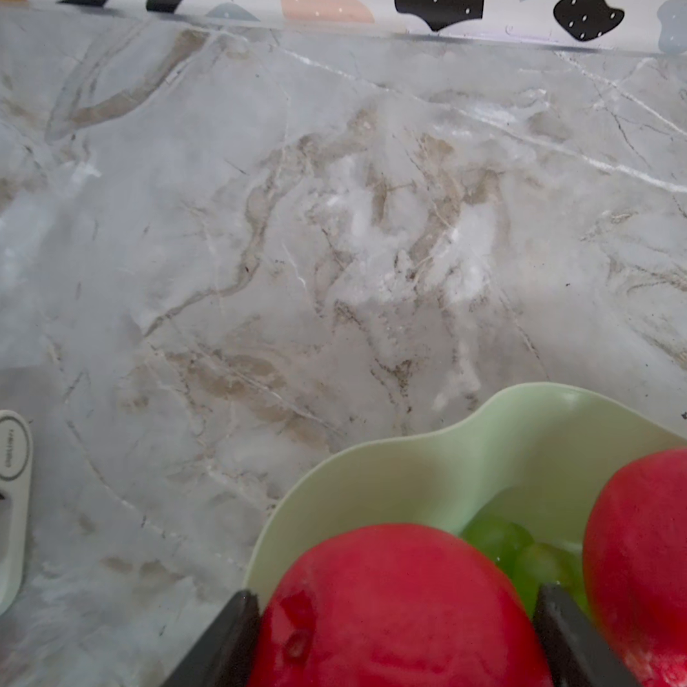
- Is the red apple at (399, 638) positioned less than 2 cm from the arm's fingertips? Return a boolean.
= false
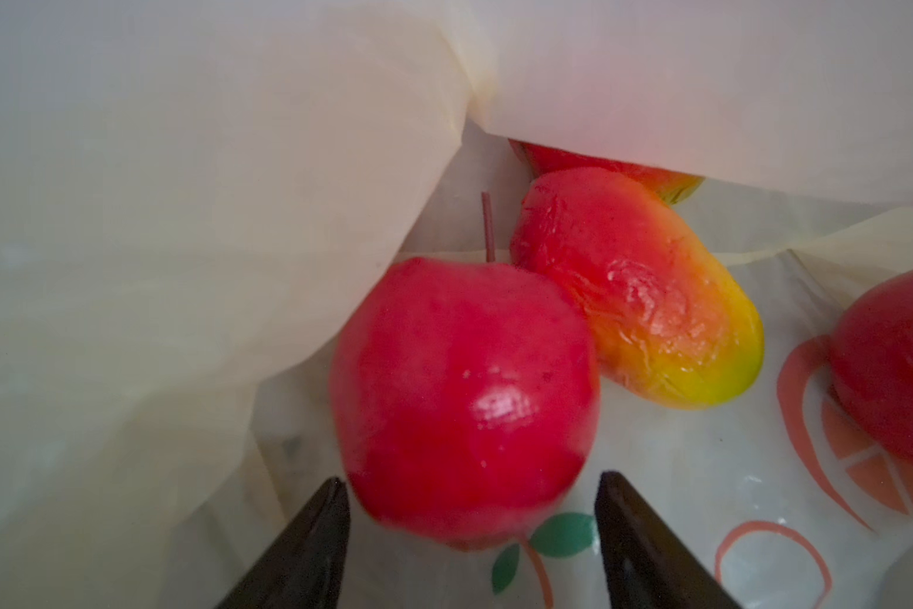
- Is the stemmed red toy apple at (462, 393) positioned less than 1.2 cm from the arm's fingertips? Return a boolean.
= false
